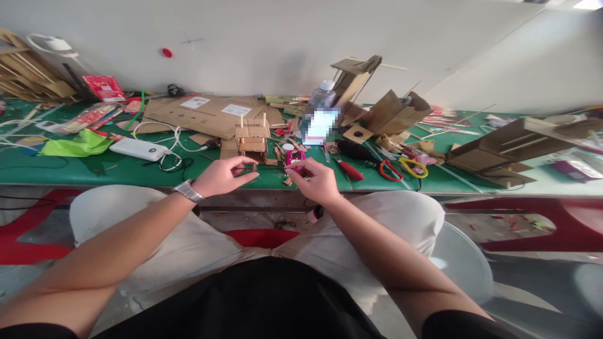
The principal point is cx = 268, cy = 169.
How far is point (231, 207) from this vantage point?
1.042 metres

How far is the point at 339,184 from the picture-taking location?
43.7cm

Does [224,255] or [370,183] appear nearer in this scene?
[224,255]

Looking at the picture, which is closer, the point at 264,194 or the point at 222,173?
the point at 222,173

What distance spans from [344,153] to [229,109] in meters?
0.488

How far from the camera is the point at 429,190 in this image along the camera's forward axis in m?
0.454

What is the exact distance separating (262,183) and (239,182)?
0.121 meters

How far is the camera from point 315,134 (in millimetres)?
495

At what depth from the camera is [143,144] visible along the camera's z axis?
1.466 feet

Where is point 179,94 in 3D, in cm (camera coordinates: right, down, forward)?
(-37.7, -42.3, 63.0)

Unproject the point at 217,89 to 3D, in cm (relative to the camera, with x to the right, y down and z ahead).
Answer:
(-23.3, -49.1, 68.9)

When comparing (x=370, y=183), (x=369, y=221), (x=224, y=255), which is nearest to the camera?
(x=369, y=221)

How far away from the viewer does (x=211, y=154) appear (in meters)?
0.478

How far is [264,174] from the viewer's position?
17.44 inches

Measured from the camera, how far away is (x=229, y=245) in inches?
16.31

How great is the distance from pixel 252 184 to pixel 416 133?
77.3 cm

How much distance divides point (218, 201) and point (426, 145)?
119.3 cm

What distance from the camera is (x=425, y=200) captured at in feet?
1.117

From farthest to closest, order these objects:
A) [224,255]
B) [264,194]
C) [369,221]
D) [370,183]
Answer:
[264,194] → [370,183] → [224,255] → [369,221]

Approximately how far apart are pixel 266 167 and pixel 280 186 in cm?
9.2

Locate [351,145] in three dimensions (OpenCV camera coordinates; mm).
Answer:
(267, -101, 473)

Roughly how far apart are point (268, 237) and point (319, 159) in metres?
0.443
